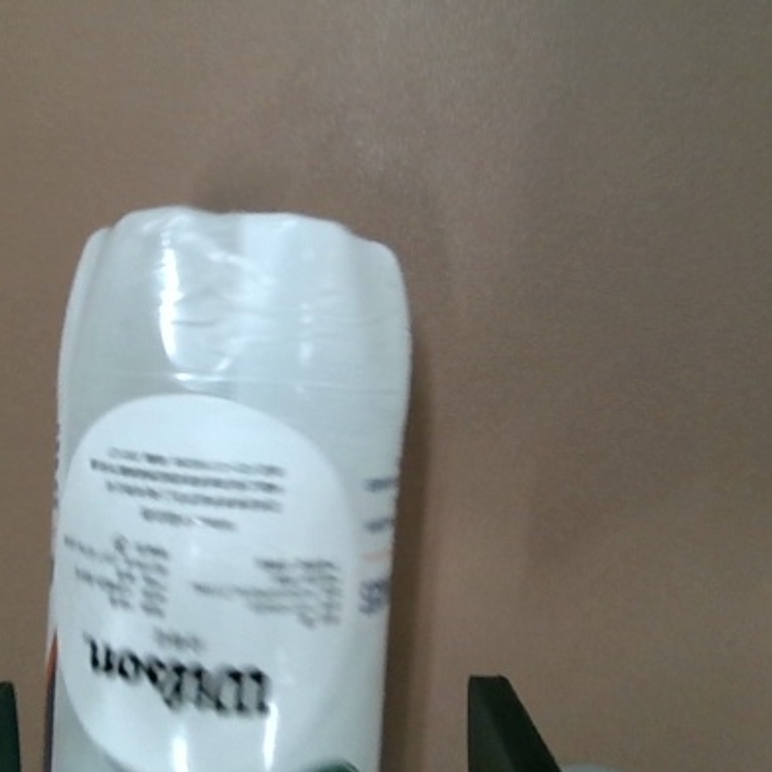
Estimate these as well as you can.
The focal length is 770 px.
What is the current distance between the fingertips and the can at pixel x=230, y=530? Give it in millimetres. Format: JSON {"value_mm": 52}
